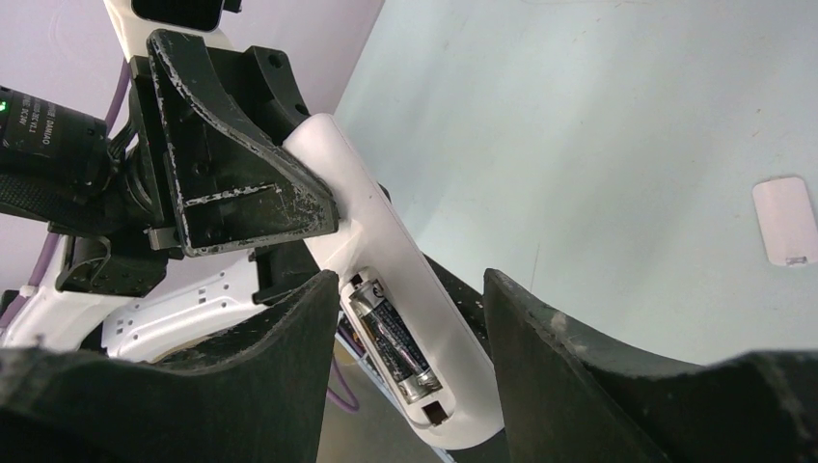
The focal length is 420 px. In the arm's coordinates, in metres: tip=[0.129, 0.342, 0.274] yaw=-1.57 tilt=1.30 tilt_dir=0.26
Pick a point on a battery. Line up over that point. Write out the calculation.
Battery: at (373, 308)
Going straight down, the gripper lands at: (631, 327)
Offset right in the picture: about -0.019 m
Offset up in the picture: about -0.009 m (as if seen from straight overhead; perspective puts the point's pixel above the landing spot)
Picture right, in the arm's axes = (cos(yaw), sin(yaw)) = (cos(-1.57), sin(-1.57)) = (0.001, -1.000)
Picture up, in the arm's axes = (-sin(yaw), cos(yaw)) = (1.000, 0.001)
Move = offset right * picture right + offset up * picture up = -0.019 * (0.001, -1.000) + (-0.009) * (1.000, 0.001) = (-0.009, 0.019) m
New position = tip + move = (0.129, 0.342) + (-0.009, 0.019) = (0.120, 0.361) m
Distance to move = sqrt((-0.009)^2 + 0.019^2) = 0.021 m
Already lined up (within 0.02 m)? 0.021 >= 0.02, so no
